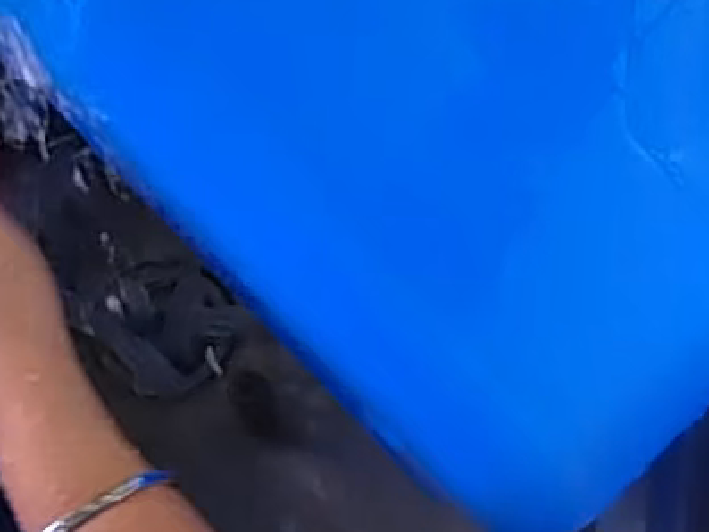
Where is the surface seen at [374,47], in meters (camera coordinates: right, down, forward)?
(0.006, -0.064, 0.334)

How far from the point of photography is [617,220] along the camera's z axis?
345 millimetres

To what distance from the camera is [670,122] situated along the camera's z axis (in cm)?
34.9

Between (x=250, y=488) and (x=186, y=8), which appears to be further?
(x=250, y=488)

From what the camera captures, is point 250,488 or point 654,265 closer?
point 654,265

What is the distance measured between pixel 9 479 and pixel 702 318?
9.00 inches

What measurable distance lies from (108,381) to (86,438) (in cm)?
51.9

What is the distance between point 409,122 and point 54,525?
166 mm

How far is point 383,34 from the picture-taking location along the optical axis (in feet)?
1.095

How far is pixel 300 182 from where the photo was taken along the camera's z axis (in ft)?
1.092

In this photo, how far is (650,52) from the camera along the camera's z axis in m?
0.349

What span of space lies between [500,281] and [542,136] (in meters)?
0.046

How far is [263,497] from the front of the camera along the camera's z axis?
0.826m

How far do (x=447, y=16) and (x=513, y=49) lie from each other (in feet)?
0.074

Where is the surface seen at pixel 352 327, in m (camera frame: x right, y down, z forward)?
(-0.001, 0.020, 0.341)

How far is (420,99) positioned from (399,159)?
0.063 feet

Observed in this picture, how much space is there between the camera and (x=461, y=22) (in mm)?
338

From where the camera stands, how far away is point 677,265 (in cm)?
34.9

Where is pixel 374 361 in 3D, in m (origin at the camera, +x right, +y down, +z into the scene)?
(0.006, 0.030, 0.344)

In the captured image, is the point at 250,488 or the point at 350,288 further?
the point at 250,488

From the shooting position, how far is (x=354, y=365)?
34.7 cm
